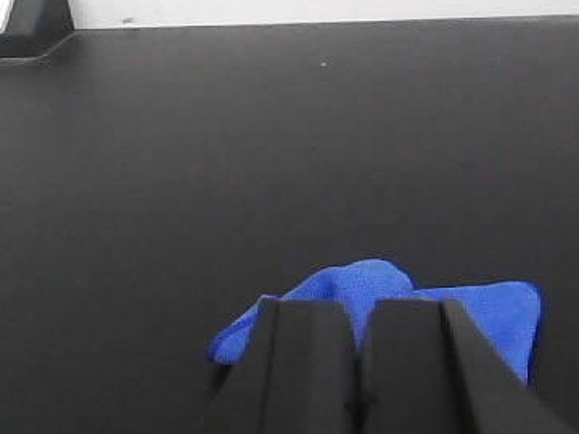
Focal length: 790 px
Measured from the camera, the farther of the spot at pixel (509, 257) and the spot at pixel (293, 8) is the spot at pixel (293, 8).
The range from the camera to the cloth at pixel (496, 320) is 37 centimetres.
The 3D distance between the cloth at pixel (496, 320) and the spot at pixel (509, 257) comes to 6 centimetres.
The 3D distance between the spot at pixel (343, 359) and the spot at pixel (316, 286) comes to 27 centimetres.
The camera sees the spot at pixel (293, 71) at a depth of 69 centimetres.
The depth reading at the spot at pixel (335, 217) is 47 centimetres.
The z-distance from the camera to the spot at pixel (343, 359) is 10 centimetres.
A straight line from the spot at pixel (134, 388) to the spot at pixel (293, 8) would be 54 centimetres long.
